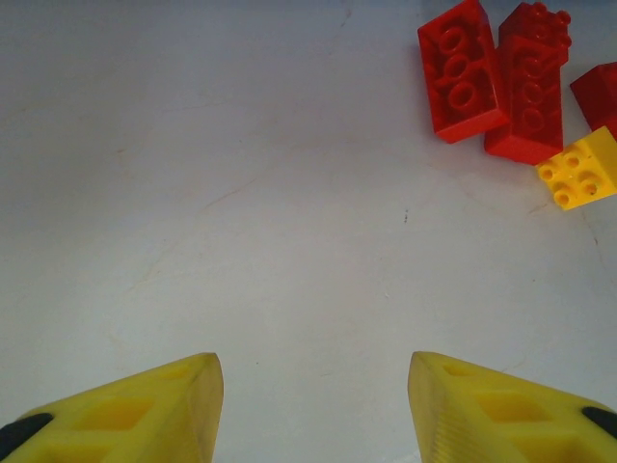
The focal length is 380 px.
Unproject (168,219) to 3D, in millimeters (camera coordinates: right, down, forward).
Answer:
(-60, -5, 161)

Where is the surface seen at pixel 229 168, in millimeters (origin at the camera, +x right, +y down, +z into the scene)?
(-36, -29, 173)

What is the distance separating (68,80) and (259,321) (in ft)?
0.44

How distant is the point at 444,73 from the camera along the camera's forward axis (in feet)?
0.63

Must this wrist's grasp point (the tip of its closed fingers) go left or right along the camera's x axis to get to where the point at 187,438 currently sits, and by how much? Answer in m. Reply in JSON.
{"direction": "left", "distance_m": 0.025}

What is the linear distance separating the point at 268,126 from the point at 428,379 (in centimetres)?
13.9

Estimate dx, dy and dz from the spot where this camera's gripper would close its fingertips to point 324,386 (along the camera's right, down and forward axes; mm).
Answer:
(5, 30, 65)

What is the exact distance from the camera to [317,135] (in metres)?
0.19

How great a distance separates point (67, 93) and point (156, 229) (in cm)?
7.3

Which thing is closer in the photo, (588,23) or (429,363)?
(429,363)

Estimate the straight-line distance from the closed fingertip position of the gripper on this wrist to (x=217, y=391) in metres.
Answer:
0.02

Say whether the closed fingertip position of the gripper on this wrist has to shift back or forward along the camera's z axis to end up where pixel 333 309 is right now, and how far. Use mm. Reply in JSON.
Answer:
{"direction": "forward", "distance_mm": 74}

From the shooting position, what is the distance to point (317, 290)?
0.551 feet

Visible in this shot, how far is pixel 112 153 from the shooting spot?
163 mm

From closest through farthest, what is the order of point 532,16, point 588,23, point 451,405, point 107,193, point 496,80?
point 451,405
point 107,193
point 496,80
point 532,16
point 588,23

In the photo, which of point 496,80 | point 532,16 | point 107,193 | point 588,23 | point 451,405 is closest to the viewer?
point 451,405

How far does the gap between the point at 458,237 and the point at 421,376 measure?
12.2cm

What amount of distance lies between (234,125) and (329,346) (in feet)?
0.36

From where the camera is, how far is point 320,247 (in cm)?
17.3

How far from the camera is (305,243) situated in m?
0.17

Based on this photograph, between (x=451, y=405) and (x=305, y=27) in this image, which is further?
(x=305, y=27)

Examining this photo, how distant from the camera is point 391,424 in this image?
0.16 m

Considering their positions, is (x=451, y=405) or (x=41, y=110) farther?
(x=41, y=110)

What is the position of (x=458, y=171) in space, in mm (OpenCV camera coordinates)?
(79, -32, 201)

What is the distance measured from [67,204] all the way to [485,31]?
20.8cm

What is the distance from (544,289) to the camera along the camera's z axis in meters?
0.20

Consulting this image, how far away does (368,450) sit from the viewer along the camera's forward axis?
15.6cm
